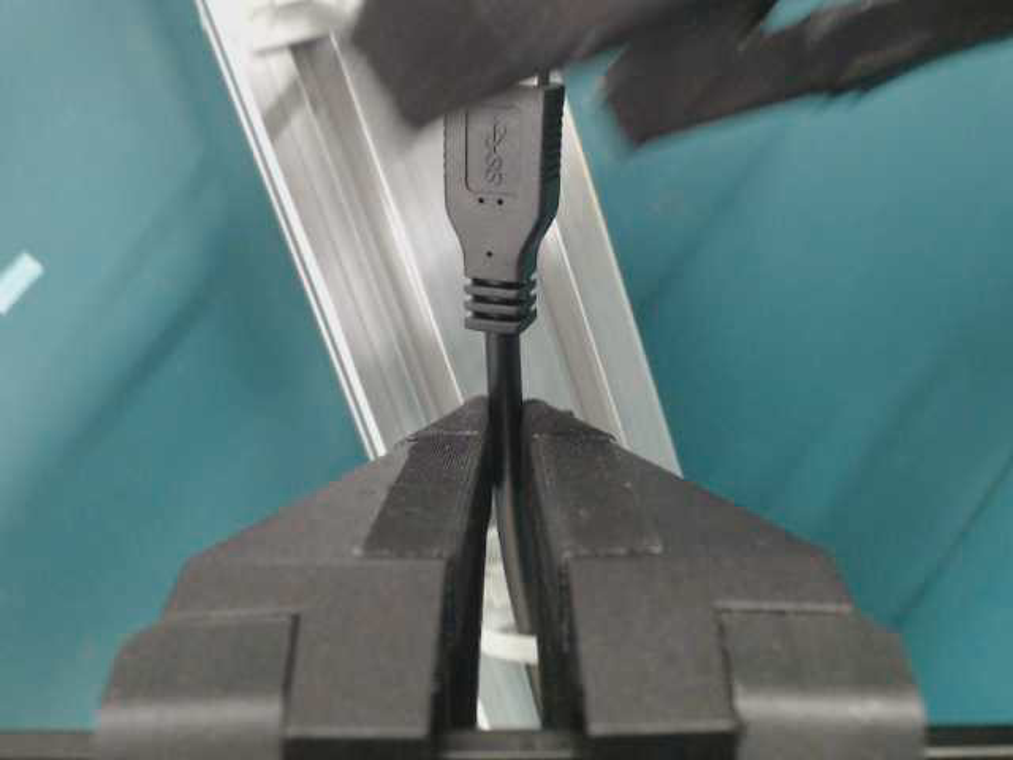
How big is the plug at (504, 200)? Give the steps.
Real span ~ 3.6 cm
Endpoints: (504, 91), (504, 333)
Span in pixels = 333 - 91 = 242 px
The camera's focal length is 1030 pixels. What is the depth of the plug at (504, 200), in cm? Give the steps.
Depth = focal length * real span / span in pixels = 1030 * 3.6 / 242 = 15.3 cm
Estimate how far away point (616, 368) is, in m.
0.21
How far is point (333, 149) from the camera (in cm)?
19.1
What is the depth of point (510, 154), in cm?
14.4
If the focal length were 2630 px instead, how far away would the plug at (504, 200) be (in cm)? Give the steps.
Depth = focal length * real span / span in pixels = 2630 * 3.6 / 242 = 39.1 cm
